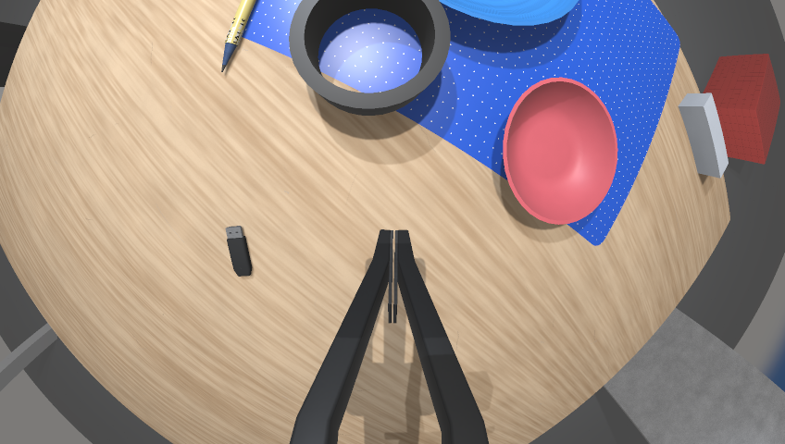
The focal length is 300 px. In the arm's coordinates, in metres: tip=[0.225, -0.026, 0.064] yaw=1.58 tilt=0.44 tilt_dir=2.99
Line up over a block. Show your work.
Block: at (704, 133)
Going straight down, the gripper lands at: (384, 196)
Error right in the image ≈ 0.356 m
Error up in the image ≈ 0.092 m
Image right, in the arm's axes = (cos(yaw), sin(yaw)) = (cos(1.58), sin(1.58)) = (-0.009, 1.000)
Image up, in the arm's axes = (-sin(yaw), cos(yaw)) = (-1.000, -0.009)
Move = error right × image right + error up × image up = 0.356 × (-0.009, 1.000) + 0.092 × (-1.000, -0.009) = (-0.095, 0.355) m
New position = tip + move = (0.225, -0.026) + (-0.095, 0.355) = (0.130, 0.329) m
Length of the move = √((-0.095)² + 0.355²) = 0.367 m
Lined up to begin with (within 0.02 m)? 0.367 ≥ 0.02, so no
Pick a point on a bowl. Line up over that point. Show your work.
Bowl: at (559, 151)
Going straight down, the gripper lands at: (384, 196)
Error right in the image ≈ 0.143 m
Error up in the image ≈ 0.042 m
Image right, in the arm's axes = (cos(yaw), sin(yaw)) = (cos(1.58), sin(1.58)) = (-0.009, 1.000)
Image up, in the arm's axes = (-sin(yaw), cos(yaw)) = (-1.000, -0.009)
Move = error right × image right + error up × image up = 0.143 × (-0.009, 1.000) + 0.042 × (-1.000, -0.009) = (-0.043, 0.143) m
New position = tip + move = (0.225, -0.026) + (-0.043, 0.143) = (0.182, 0.117) m
Length of the move = √((-0.043)² + 0.143²) = 0.149 m
Lined up to begin with (within 0.02 m)? 0.149 ≥ 0.02, so no
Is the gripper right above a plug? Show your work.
Plug: at (239, 251)
Going straight down, the gripper lands at: (384, 196)
Error right in the image ≈ -0.117 m
Error up in the image ≈ -0.043 m
Image right, in the arm's axes = (cos(yaw), sin(yaw)) = (cos(1.58), sin(1.58)) = (-0.009, 1.000)
Image up, in the arm's axes = (-sin(yaw), cos(yaw)) = (-1.000, -0.009)
Move = error right × image right + error up × image up = -0.117 × (-0.009, 1.000) + (-0.043) × (-1.000, -0.009) = (0.044, -0.117) m
New position = tip + move = (0.225, -0.026) + (0.044, -0.117) = (0.269, -0.143) m
Length of the move = √(0.044² + (-0.117)²) = 0.125 m
Lined up (within 0.02 m)? 0.125 ≥ 0.02, so no
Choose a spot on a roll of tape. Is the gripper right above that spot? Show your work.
Roll of tape: at (330, 11)
Going straight down, the gripper lands at: (384, 196)
Error right in the image ≈ -0.040 m
Error up in the image ≈ 0.132 m
Image right, in the arm's axes = (cos(yaw), sin(yaw)) = (cos(1.58), sin(1.58)) = (-0.009, 1.000)
Image up, in the arm's axes = (-sin(yaw), cos(yaw)) = (-1.000, -0.009)
Move = error right × image right + error up × image up = -0.040 × (-0.009, 1.000) + 0.132 × (-1.000, -0.009) = (-0.132, -0.041) m
New position = tip + move = (0.225, -0.026) + (-0.132, -0.041) = (0.093, -0.067) m
Length of the move = √((-0.132)² + (-0.041)²) = 0.138 m
Lined up (within 0.02 m)? 0.138 ≥ 0.02, so no
